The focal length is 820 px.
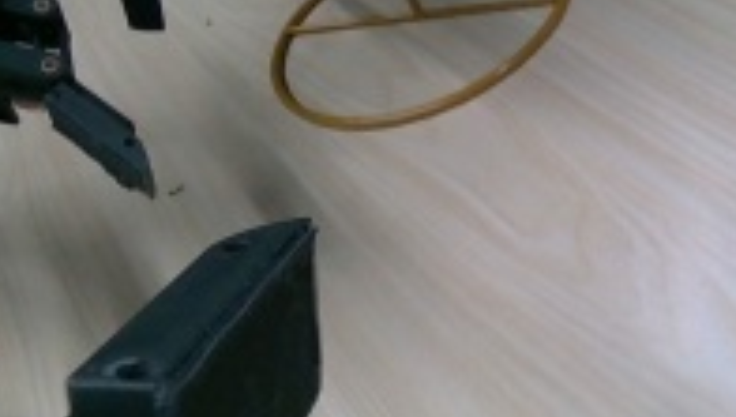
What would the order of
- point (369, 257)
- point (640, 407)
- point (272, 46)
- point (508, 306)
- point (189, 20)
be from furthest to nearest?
point (189, 20) > point (272, 46) > point (369, 257) > point (508, 306) > point (640, 407)

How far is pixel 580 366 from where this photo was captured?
0.812ft

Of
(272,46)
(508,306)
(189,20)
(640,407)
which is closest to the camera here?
(640,407)

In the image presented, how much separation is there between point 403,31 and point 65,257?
0.189 meters

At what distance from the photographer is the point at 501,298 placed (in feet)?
0.913

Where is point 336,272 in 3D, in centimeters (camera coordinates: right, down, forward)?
(-1.1, 2.4, 32.2)

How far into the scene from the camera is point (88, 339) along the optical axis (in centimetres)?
35.8

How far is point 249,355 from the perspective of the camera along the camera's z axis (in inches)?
3.14

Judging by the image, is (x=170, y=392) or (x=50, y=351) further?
(x=50, y=351)

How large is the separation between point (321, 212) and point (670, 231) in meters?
0.147

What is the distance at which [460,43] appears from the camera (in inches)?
15.23

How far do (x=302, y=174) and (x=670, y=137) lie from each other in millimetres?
161

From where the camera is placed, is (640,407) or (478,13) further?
(478,13)

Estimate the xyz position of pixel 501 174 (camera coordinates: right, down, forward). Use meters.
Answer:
(0.053, -0.013, 0.318)

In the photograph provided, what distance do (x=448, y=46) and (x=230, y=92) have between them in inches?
4.76

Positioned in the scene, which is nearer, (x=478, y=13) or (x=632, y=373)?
(x=632, y=373)

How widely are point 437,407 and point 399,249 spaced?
0.237 ft

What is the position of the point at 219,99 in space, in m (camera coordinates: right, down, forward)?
(-0.074, -0.056, 0.443)

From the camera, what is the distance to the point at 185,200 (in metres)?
0.394

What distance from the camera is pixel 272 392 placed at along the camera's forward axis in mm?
85

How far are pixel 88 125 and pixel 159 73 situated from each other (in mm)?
216

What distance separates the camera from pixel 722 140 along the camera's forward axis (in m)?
0.279

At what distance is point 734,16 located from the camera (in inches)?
12.59
